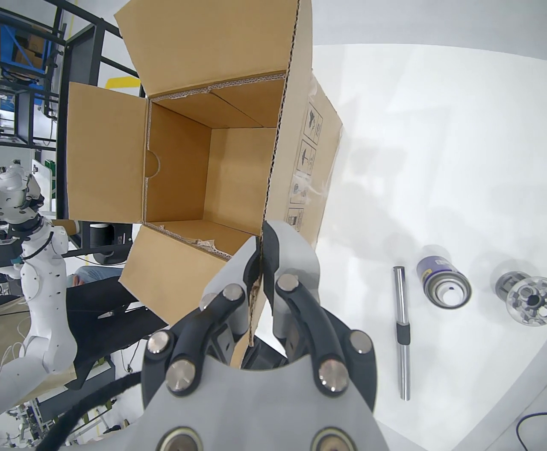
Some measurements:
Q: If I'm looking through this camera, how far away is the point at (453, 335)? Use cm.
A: The camera depth at the point at (453, 335) is 27.9 centimeters.
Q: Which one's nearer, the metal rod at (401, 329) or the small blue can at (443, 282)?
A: Between the metal rod at (401, 329) and the small blue can at (443, 282), the lens is nearest to the small blue can.
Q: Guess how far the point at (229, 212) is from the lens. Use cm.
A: The point at (229, 212) has a depth from the camera of 46.2 centimeters.
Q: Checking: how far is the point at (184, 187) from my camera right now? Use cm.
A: In this image, the depth of the point at (184, 187) is roughly 45.2 centimeters.
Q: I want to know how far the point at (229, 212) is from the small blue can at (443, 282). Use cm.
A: The 3D distance between the point at (229, 212) and the small blue can at (443, 282) comes to 38.2 centimeters.
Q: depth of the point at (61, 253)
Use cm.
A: The depth of the point at (61, 253) is 50.3 centimeters.
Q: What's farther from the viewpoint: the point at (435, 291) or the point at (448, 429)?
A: Of the two, the point at (435, 291) and the point at (448, 429), the farther is the point at (448, 429).
